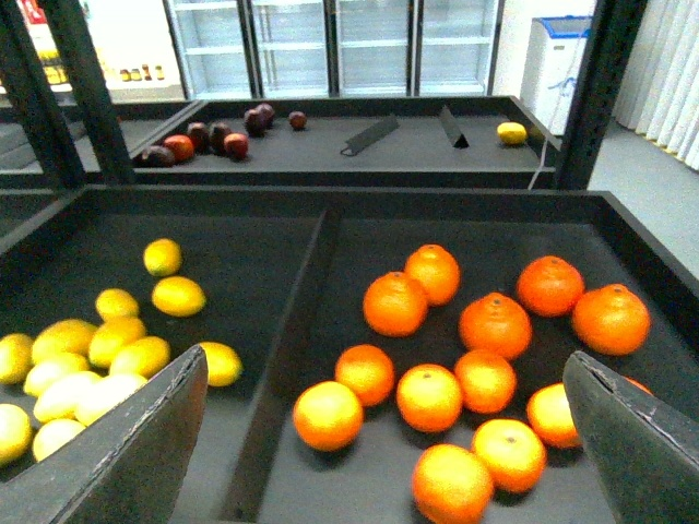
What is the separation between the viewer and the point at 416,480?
16.80 inches

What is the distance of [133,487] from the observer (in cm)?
7.1

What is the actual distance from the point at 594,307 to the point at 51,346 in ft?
2.51

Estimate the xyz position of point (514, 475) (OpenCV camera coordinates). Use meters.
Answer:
(0.162, 0.205, 0.425)

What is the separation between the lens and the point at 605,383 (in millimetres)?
86

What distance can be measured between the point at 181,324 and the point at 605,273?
74.6cm

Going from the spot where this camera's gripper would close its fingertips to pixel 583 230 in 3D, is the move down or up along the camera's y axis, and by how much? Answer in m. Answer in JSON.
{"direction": "up", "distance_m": 0.100}

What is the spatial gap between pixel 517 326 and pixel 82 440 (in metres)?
0.58

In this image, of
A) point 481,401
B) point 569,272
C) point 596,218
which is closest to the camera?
point 481,401

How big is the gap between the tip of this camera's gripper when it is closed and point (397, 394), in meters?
0.45

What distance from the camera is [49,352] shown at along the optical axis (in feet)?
1.99

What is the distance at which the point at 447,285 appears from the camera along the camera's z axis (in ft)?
2.28

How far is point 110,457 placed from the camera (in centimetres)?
6.6

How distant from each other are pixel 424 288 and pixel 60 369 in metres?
0.52

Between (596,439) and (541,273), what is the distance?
2.063ft

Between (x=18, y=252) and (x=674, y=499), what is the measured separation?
39.85 inches

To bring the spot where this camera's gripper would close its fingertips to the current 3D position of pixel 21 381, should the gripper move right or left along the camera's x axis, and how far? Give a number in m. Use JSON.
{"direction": "left", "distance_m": 0.476}

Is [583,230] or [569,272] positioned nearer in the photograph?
[569,272]

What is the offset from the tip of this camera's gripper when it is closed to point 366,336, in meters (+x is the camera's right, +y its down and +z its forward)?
(0.018, 0.085, 0.577)

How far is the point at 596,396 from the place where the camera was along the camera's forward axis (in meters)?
0.09

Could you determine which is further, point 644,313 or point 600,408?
point 644,313

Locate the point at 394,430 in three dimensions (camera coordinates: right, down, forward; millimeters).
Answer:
(55, 199, 529)

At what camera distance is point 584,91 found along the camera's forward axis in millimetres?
825

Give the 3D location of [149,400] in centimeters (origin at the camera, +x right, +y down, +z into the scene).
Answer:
(-3.6, 2.4, 7.7)

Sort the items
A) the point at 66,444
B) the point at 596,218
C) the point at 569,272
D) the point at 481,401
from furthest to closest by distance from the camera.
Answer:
the point at 596,218
the point at 569,272
the point at 481,401
the point at 66,444

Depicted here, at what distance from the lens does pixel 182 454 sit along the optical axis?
0.284 feet
